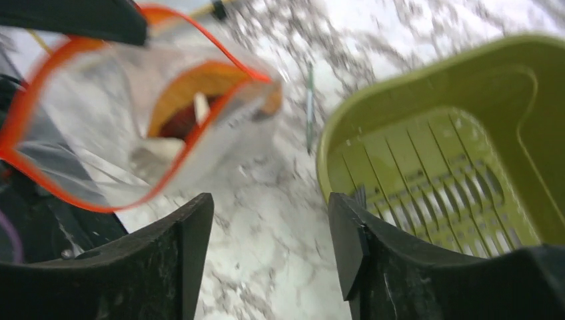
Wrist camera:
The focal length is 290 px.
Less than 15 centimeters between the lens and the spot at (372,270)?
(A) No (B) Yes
(B)

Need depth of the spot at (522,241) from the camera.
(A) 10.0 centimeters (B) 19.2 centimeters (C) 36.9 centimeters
(C)

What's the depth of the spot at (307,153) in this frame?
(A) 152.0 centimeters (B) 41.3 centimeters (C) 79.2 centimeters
(B)

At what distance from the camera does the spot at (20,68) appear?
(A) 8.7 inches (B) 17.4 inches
(B)

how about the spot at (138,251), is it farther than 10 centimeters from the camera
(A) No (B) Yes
(A)

